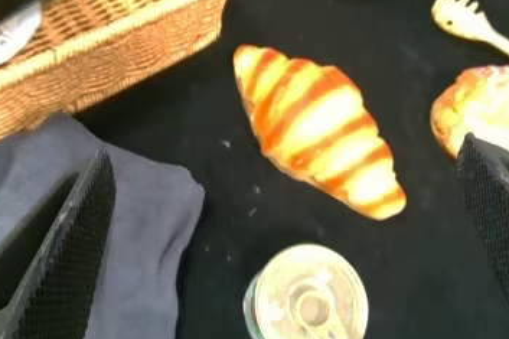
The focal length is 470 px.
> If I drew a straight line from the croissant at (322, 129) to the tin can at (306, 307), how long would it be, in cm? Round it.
11 centimetres
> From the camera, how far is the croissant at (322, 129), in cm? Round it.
30 centimetres
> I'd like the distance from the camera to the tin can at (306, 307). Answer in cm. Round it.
26 centimetres
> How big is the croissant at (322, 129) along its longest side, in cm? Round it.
12 centimetres
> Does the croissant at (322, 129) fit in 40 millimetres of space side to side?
No
